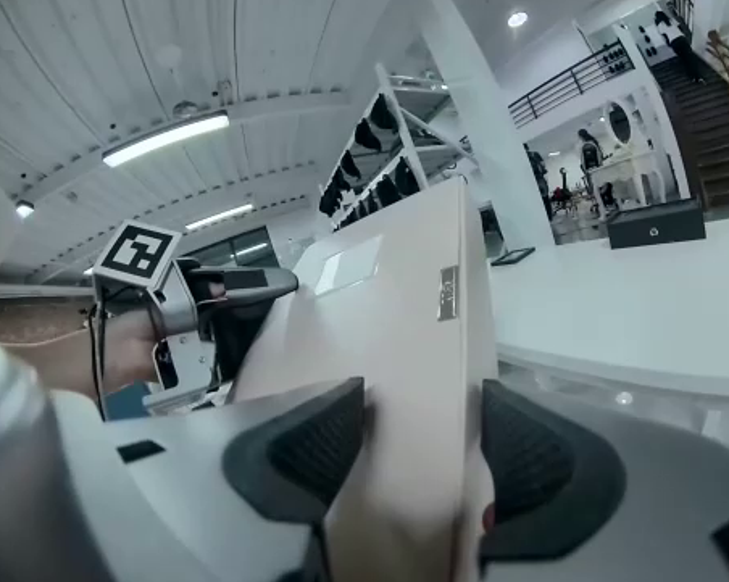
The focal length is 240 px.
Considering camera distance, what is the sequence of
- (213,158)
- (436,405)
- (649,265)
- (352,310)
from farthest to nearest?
(213,158), (649,265), (352,310), (436,405)

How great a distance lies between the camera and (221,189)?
395.3 cm

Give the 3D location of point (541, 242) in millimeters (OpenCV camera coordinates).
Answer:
(1096, -290, 1246)

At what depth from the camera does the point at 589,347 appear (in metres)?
0.23

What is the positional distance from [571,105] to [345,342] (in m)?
7.14

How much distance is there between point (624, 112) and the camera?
4.523 ft

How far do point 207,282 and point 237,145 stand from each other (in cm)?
365.3

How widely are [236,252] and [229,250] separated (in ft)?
0.46

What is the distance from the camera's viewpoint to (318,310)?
0.17 meters

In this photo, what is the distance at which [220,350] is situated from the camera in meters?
0.25

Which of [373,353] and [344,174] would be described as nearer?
[373,353]

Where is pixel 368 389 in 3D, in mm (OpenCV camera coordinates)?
(1, 48, 117)

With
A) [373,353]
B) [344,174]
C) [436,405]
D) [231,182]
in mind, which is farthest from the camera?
[231,182]

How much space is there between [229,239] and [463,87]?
5.16 metres

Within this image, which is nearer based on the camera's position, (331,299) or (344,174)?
(331,299)

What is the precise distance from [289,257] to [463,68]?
4826 mm

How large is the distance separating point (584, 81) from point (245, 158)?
736.7 cm

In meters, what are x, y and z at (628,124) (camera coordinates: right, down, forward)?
(3.139, -2.032, 1.452)

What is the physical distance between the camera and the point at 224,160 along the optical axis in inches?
123.29

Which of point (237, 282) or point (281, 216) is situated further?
point (281, 216)

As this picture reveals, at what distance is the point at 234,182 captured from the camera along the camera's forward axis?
3.93m

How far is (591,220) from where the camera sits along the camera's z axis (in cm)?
280.4

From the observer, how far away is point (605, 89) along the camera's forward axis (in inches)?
98.78
